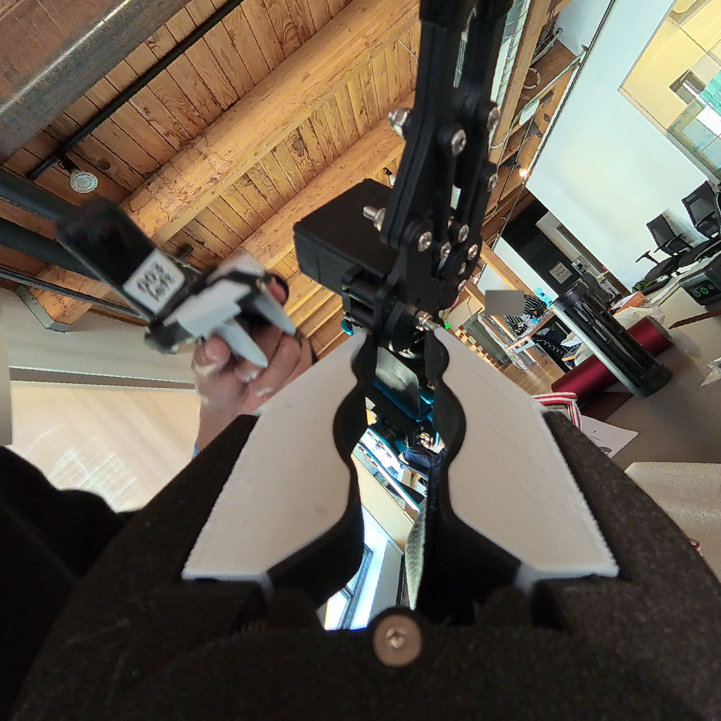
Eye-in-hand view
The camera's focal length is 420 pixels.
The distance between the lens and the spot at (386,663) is 4.9 centimeters.
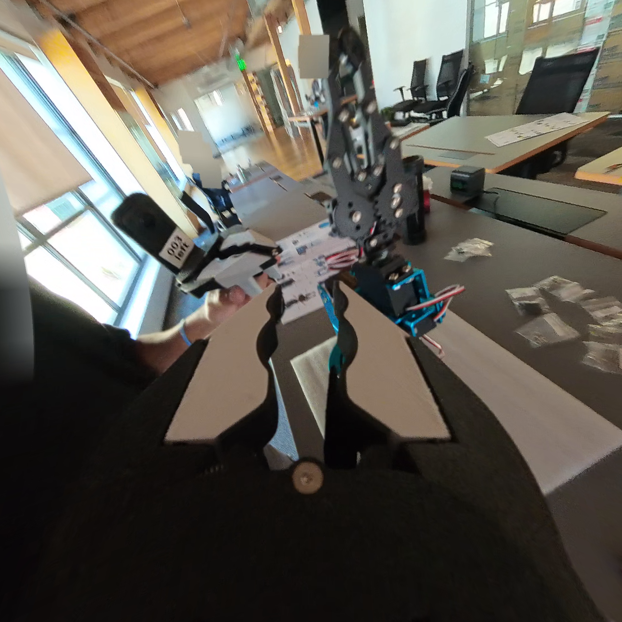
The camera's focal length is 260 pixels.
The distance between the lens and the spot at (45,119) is 310.4 centimeters.
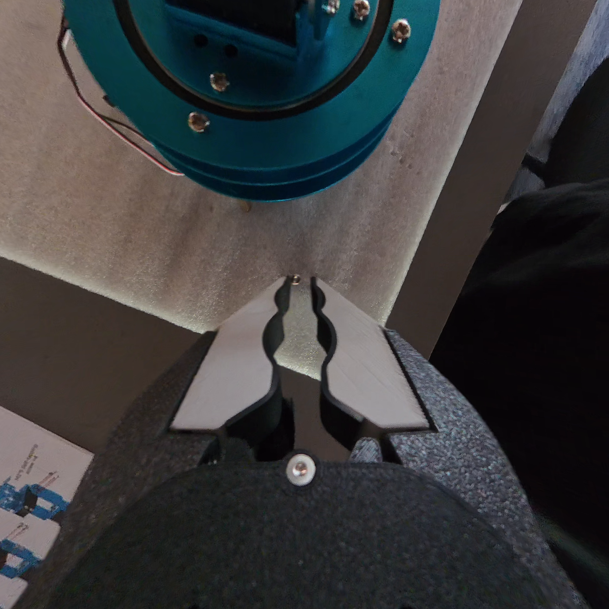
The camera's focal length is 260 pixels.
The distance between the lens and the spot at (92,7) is 7.9 centimeters.
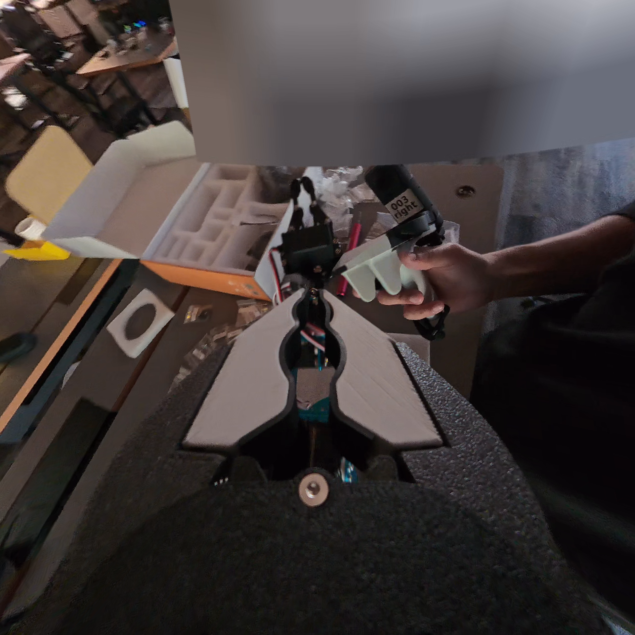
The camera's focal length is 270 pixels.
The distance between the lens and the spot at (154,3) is 260.0 centimeters.
